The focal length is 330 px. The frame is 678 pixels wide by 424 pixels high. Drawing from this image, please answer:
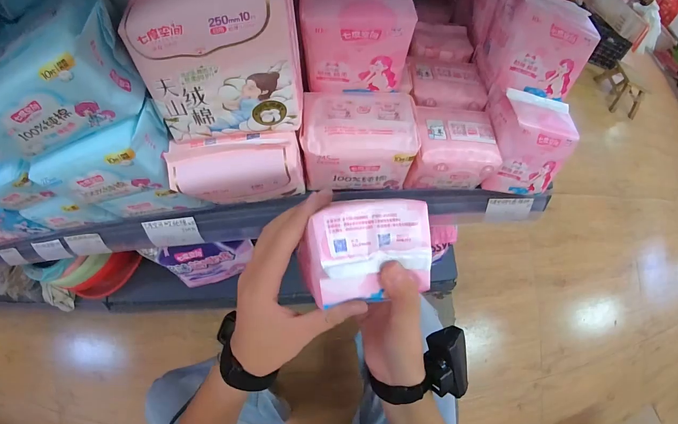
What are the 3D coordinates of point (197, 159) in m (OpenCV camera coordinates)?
(-0.102, -0.041, 0.222)

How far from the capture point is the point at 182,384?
14.78 inches

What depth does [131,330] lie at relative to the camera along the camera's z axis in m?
0.785

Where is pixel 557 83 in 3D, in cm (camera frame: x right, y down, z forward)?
(21.1, -13.2, 24.8)

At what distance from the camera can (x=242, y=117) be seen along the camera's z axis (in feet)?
0.682

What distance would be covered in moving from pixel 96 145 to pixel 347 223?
183 millimetres

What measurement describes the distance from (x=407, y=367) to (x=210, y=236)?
0.251 metres

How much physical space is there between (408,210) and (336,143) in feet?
0.292

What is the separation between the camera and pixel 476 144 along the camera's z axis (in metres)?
0.284

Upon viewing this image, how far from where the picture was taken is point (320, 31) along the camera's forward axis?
0.703 ft

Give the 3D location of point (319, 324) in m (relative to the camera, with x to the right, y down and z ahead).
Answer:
(-0.013, 0.076, 0.214)

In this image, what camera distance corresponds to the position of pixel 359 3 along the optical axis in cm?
20.5

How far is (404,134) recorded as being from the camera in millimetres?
273

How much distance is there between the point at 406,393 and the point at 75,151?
0.329m

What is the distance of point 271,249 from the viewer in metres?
0.210

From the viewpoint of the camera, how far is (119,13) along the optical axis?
0.132m

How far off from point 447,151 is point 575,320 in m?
0.942

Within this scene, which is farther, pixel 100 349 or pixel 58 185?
pixel 100 349

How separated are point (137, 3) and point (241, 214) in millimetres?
229
